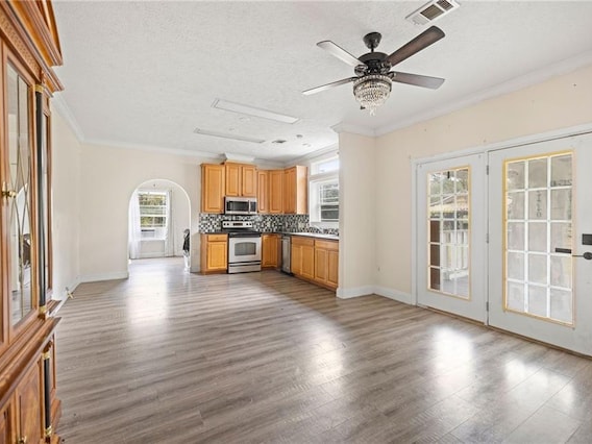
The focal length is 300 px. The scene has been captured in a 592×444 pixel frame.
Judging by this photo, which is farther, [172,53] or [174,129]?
[174,129]

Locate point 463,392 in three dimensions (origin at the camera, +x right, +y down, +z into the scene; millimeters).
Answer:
(1223, 1244, 2130)

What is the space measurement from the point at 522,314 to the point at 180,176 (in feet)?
21.6

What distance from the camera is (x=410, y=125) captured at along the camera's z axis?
4367 millimetres

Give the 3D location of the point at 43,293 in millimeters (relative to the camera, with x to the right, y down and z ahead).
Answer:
(-1246, 353, 1541)

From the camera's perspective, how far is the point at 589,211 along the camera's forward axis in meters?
2.59

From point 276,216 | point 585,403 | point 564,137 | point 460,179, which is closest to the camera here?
point 585,403

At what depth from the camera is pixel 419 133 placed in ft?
13.9

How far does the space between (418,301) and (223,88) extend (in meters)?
3.82

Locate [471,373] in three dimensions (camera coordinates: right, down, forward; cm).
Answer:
(144, 124, 238)

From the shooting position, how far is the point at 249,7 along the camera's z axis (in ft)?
7.02

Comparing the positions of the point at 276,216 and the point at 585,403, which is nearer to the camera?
the point at 585,403

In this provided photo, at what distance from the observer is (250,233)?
7128 mm

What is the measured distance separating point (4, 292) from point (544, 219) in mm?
4022

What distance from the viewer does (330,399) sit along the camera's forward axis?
6.85ft

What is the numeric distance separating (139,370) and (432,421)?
2254 mm

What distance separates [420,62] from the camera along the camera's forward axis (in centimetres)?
281

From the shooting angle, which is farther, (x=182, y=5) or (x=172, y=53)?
(x=172, y=53)

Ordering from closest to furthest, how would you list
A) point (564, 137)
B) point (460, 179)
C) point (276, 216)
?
point (564, 137) < point (460, 179) < point (276, 216)

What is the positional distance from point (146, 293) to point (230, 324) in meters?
2.30

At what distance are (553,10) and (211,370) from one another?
377 cm

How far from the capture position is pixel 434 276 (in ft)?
13.4

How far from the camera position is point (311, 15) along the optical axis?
7.22 feet
